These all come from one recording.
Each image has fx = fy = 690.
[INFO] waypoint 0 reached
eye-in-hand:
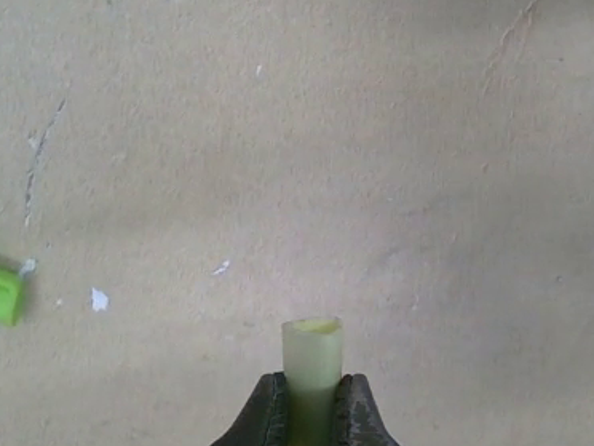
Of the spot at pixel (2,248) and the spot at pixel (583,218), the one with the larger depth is the spot at pixel (583,218).
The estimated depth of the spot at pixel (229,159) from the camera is 8.0 inches.
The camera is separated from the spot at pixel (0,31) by 7.3 inches.
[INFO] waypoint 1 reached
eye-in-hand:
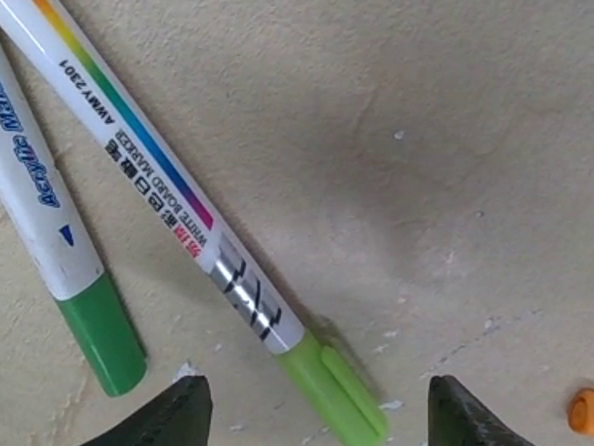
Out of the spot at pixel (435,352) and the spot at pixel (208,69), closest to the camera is the spot at pixel (208,69).
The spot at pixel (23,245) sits 6.3 inches from the camera.
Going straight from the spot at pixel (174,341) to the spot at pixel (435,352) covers 2.6 inches.
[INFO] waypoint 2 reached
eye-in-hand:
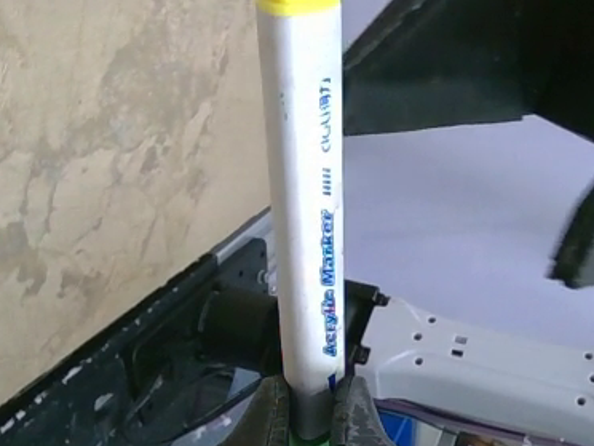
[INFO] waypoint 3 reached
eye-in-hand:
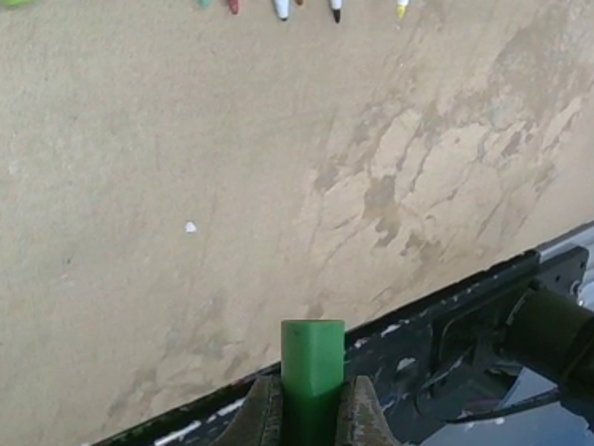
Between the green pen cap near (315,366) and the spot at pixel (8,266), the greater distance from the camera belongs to the spot at pixel (8,266).
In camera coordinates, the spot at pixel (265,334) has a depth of 14.5 inches.
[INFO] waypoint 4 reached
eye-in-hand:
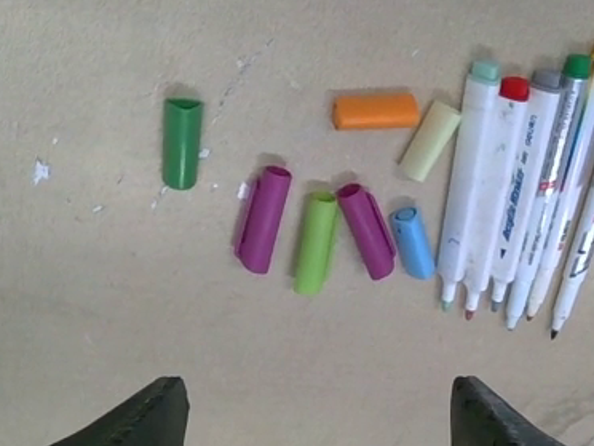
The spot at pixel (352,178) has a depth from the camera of 10.8 inches.
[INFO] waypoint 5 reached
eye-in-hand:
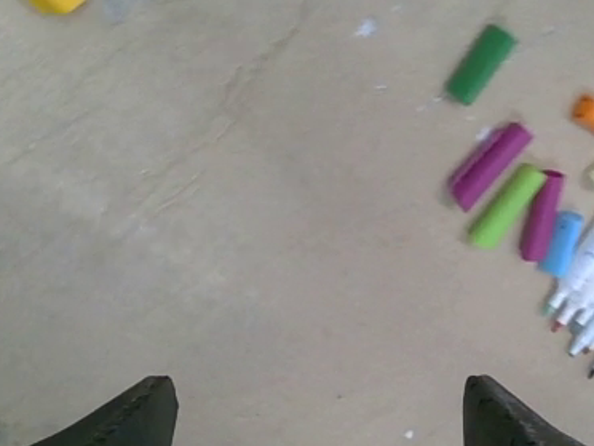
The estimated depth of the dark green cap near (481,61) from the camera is 10.3 inches.
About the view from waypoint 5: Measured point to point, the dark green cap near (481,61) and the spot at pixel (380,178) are 2.3 inches apart.
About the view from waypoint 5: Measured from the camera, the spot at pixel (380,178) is 11.0 inches away.
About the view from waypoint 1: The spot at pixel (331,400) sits 6.6 inches from the camera.
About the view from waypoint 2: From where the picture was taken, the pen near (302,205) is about 4.6 inches away.
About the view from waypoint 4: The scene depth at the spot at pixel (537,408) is 14.2 inches.
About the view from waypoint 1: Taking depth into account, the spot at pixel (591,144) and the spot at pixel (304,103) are 2.5 inches apart.
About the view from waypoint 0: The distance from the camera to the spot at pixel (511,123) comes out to 8.5 inches.
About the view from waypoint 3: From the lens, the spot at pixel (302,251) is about 14.3 inches away.
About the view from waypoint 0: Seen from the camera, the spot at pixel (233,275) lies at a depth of 8.4 inches.
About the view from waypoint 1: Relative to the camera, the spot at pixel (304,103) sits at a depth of 5.6 inches.
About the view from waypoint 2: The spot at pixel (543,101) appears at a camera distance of 6.8 inches.
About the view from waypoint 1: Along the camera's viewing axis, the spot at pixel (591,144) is 5.7 inches out.
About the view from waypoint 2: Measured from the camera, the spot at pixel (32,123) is 15.1 inches away.
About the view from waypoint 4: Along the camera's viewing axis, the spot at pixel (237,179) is 10.4 inches out.
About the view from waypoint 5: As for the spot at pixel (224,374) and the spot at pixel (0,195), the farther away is the spot at pixel (224,374).
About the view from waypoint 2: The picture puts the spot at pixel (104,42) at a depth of 16.8 inches.
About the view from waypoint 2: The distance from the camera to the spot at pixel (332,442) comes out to 4.0 inches.
